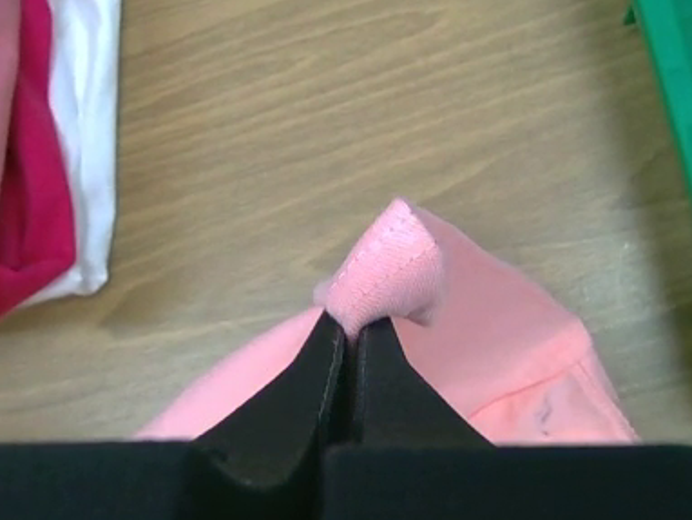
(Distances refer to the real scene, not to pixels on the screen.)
direct distance the spot at pixel (66, 274)–the spot at pixel (546, 202)	21.3cm
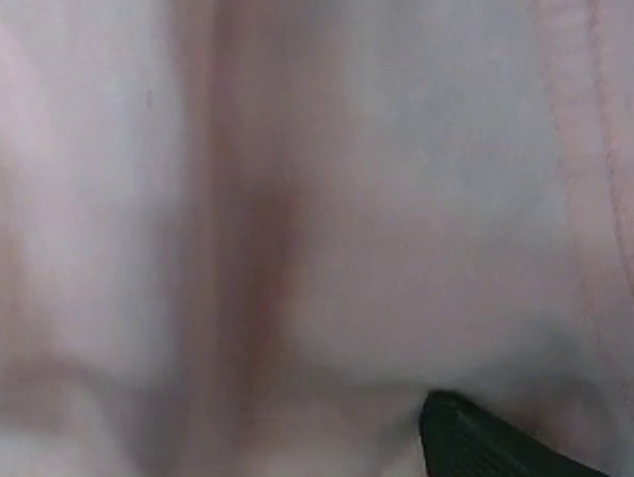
direct distance the spot at pixel (243, 5)–the spot at pixel (493, 76)	4.0cm
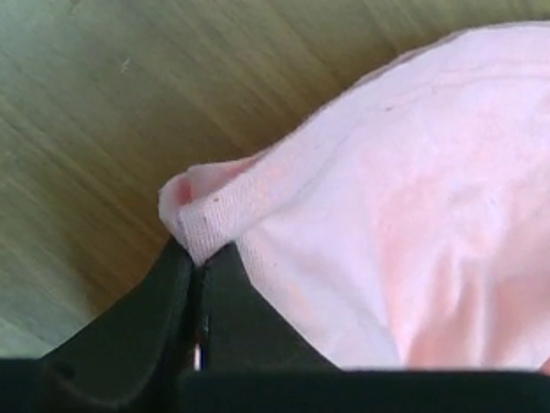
direct distance the spot at pixel (113, 380)–the spot at pixel (413, 145)	19.3cm
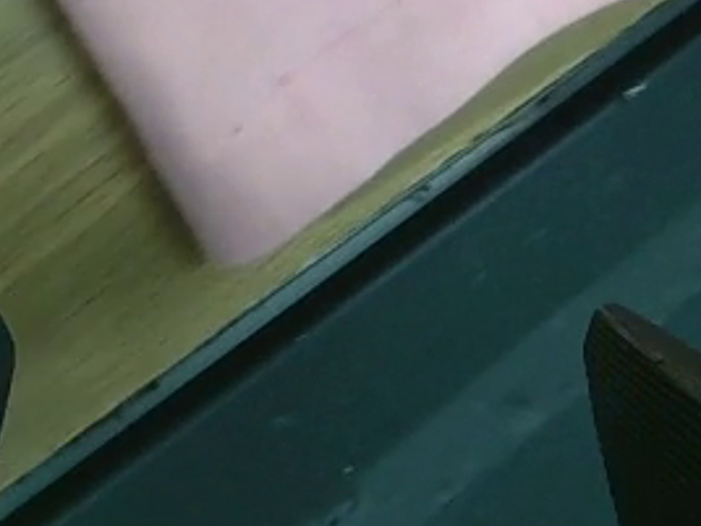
direct distance the spot at pixel (584, 77)–the spot at pixel (657, 297)	6.4cm
